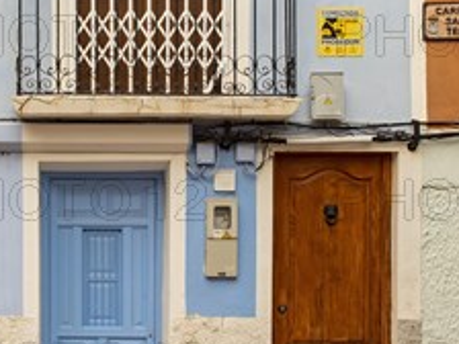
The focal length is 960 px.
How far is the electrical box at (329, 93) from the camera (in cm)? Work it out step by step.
Edge pixels: (327, 71), (327, 122)
Physical size ≈ 34.6 cm
Apparent size = 122 - 71 = 51 px
Distance from the camera = focal length * physical size / apparent size = 960 * 34.6 / 51 = 651.3 cm
